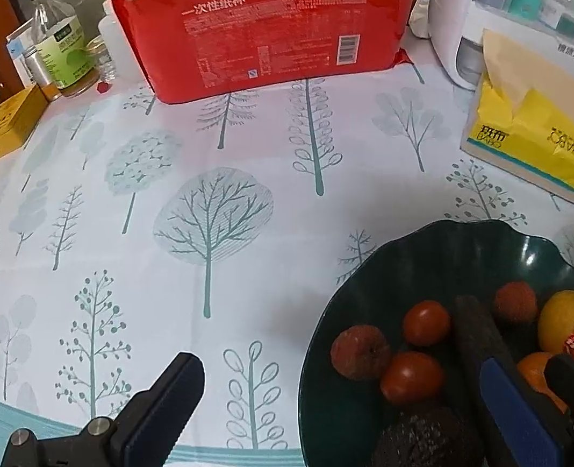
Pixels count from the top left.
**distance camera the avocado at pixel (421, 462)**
10.9 cm.

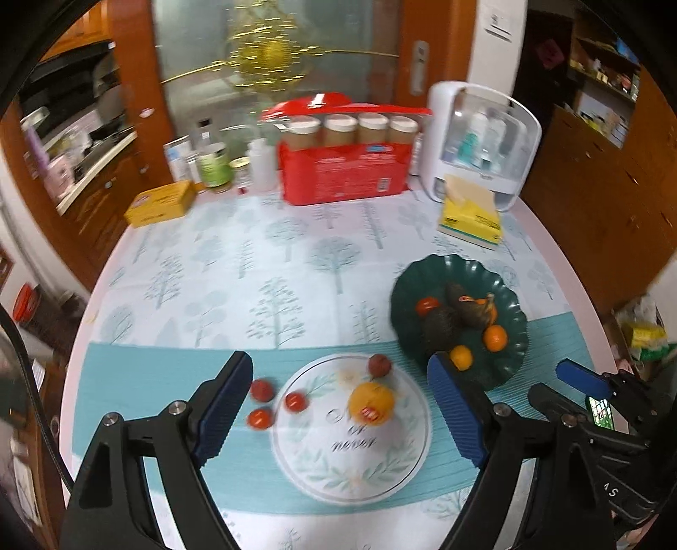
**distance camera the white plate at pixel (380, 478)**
24.2 cm.

